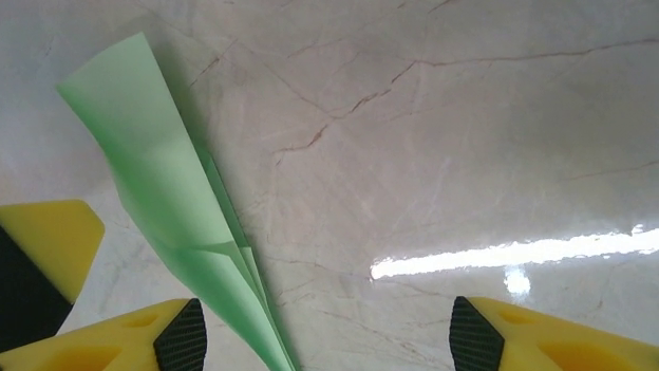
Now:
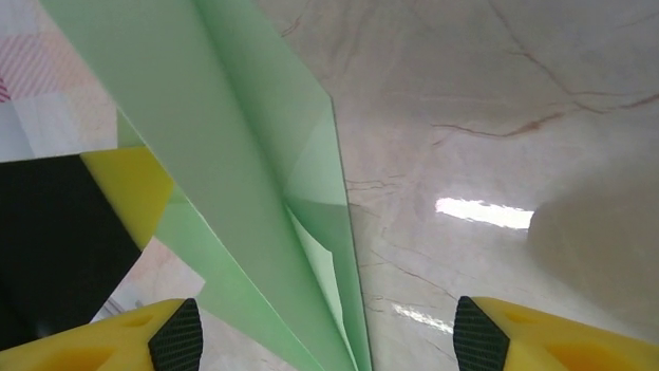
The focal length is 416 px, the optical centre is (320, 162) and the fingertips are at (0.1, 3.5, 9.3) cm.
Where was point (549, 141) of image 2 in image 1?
[328, 141]
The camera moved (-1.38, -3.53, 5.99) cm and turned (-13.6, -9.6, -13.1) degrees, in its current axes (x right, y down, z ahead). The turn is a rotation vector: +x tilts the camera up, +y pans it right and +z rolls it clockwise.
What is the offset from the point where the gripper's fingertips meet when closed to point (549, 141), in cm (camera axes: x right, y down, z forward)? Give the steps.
In image 1: (328, 141)
Lens distortion: small
Without the rotation = (328, 141) rotated by (13.6, 9.6, 13.1) degrees = (417, 49)
Parallax in x = 417 − 549 = -132 px
Pixels from centre = 417 − 320 = 97 px
Depth = (focal length × move right − pixels from centre × move ahead) / parallax = (416 × (-1.38) − 97 × 5.99) / (-132) = (-574.08 − 581.03) / (-132) = -1155.11 / (-132) = 8.8 cm
Right of the camera = (x − centre x) × depth / focal length = (549 − 320) × 8.8 / 416 = 4.8 cm
Down from the camera = (y − centre y) × depth / focal length = (141 − 162) × 8.8 / 416 = -0.4 cm
From the fingertips = (right, down, depth) − fingertips = (4.8, -0.4, 8.8) − (0.1, 3.5, 9.3) = (4.7, -3.9, -0.5) cm
Between the fingers? no
